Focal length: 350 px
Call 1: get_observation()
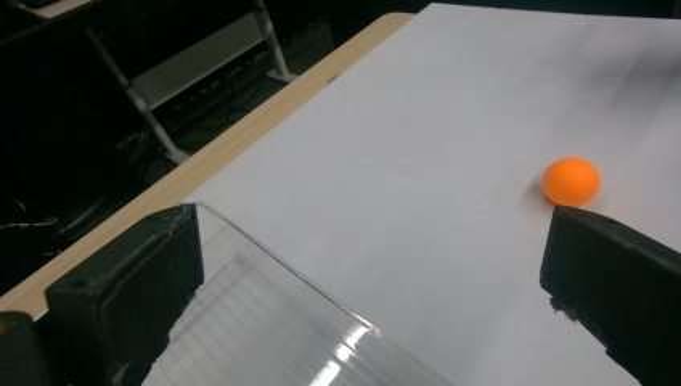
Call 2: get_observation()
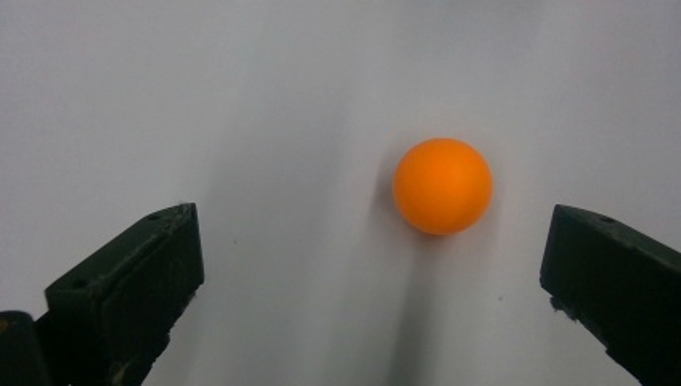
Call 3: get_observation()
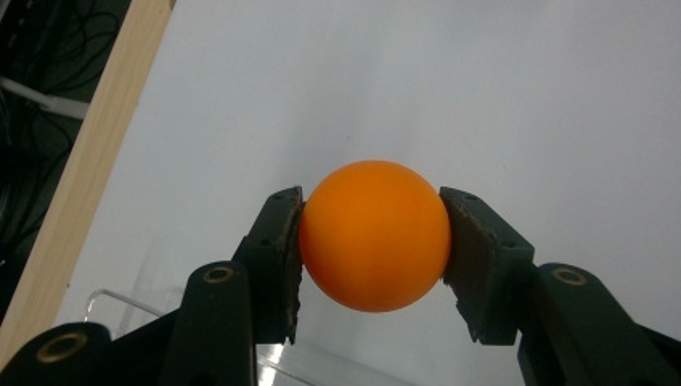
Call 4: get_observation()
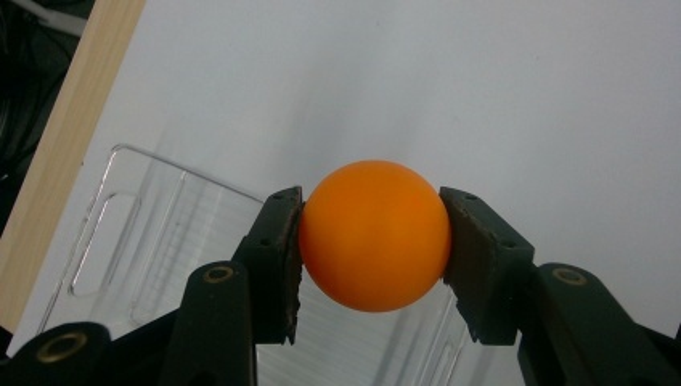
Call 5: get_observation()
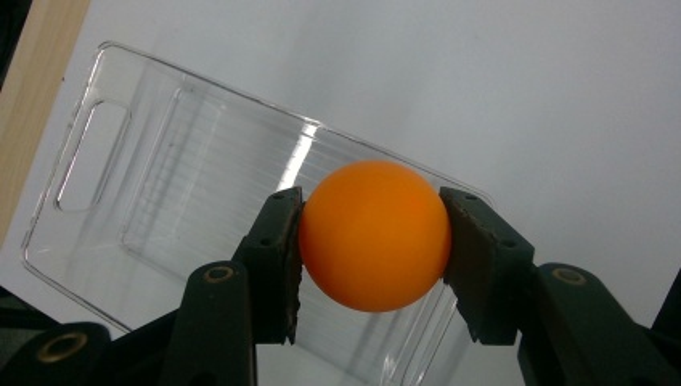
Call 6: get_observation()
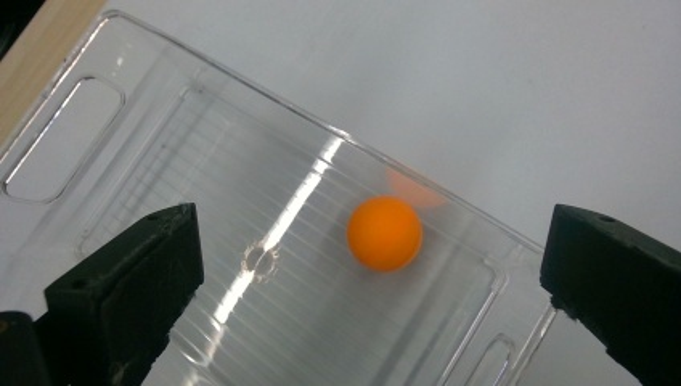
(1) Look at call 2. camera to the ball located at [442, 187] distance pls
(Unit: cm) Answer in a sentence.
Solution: Relative to the camera, the ball located at [442, 187] sits at a depth of 13.1 cm.
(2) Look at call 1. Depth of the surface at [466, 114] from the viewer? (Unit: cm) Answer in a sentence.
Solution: The camera sees the surface at [466, 114] at a depth of 40.6 cm.
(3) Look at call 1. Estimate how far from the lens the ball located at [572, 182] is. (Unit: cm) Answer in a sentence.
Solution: The ball located at [572, 182] appears at a camera distance of 27.1 cm.
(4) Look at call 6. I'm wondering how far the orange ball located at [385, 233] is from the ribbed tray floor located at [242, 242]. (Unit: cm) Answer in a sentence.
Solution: Between the ribbed tray floor located at [242, 242] and the orange ball located at [385, 233], the distance is 10.3 cm.
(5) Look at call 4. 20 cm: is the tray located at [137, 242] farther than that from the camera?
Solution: Yes.
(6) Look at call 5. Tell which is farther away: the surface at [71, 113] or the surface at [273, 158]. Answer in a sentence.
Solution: Seen from the camera, of the surface at [71, 113] and the surface at [273, 158] the further one is the surface at [71, 113].
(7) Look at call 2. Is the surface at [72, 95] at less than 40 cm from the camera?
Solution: Yes.
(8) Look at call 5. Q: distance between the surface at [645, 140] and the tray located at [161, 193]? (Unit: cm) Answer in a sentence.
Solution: The 3D distance between the surface at [645, 140] and the tray located at [161, 193] comes to 35.8 cm.
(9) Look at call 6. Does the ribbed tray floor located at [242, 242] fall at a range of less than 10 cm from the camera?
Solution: No.
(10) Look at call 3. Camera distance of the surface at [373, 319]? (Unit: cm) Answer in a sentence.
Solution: The camera is separated from the surface at [373, 319] by 26.7 cm.
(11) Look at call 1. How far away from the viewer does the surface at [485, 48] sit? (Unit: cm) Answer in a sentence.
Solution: The z-distance from the camera to the surface at [485, 48] is 49.4 cm.
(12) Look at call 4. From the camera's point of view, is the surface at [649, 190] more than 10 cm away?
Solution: Yes.
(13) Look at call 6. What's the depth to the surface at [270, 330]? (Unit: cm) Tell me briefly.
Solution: The camera depth at the surface at [270, 330] is 21.6 cm.
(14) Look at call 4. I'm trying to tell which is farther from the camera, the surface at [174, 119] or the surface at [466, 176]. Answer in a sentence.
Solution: Between the surface at [466, 176] and the surface at [174, 119], the one that lies farther from the camera is the surface at [174, 119].
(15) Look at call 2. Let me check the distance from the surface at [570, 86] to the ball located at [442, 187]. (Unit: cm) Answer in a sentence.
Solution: Between the surface at [570, 86] and the ball located at [442, 187], the distance is 10.0 cm.
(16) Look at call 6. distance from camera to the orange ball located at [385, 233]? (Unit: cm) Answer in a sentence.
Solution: The z-distance from the camera to the orange ball located at [385, 233] is 17.7 cm.
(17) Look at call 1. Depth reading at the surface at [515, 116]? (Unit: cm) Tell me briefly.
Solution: The surface at [515, 116] sits 38.6 cm from the camera.
